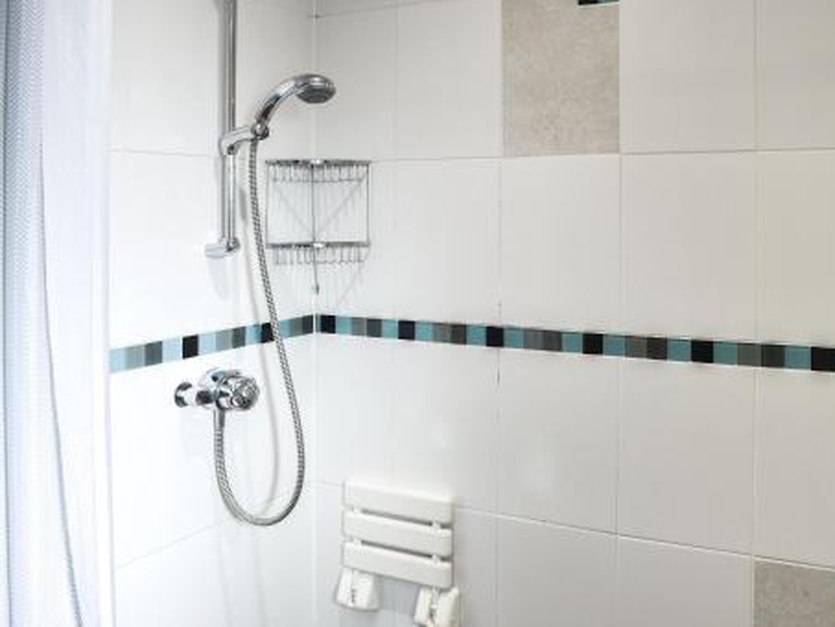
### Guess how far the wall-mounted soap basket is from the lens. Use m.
Roughly 2.93 metres.

